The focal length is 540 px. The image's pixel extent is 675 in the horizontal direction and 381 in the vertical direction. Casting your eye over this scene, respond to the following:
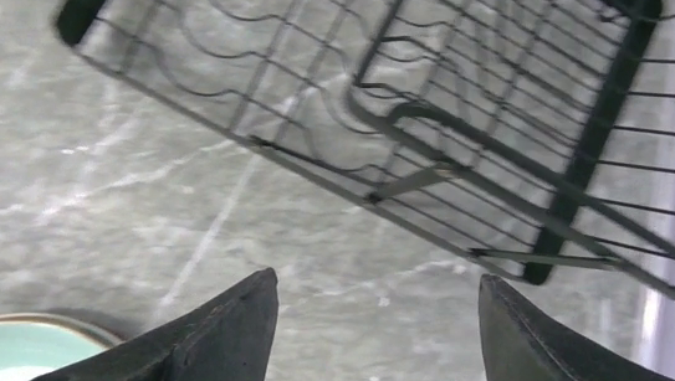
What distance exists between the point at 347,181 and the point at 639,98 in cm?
31.1

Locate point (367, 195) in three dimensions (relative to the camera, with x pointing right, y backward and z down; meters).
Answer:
(0.024, -0.424, 0.004)

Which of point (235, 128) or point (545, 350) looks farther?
point (235, 128)

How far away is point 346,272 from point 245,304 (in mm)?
349

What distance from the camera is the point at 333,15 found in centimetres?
48.0

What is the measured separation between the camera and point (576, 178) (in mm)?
499

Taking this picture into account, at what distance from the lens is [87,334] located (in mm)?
386

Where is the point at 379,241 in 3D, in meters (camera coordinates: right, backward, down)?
(0.038, -0.472, 0.045)

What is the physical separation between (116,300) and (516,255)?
0.335 m

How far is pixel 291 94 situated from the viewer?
1.542 feet

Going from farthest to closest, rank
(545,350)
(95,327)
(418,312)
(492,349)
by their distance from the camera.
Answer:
(418,312)
(95,327)
(492,349)
(545,350)

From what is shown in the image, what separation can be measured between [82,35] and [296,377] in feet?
1.044

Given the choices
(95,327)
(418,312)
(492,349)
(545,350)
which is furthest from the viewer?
(418,312)

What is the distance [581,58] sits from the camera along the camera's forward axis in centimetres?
50.9

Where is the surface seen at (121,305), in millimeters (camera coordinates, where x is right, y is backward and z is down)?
(-169, -441, 92)

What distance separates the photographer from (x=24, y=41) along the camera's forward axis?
17.56 inches

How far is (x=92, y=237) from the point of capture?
1.450 feet

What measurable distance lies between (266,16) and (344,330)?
0.275 m

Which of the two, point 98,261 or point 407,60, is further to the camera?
point 407,60

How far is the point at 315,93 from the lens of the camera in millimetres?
473

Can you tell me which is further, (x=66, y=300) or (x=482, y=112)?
(x=482, y=112)

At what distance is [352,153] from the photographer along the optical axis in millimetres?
473

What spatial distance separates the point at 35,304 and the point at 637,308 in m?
0.533
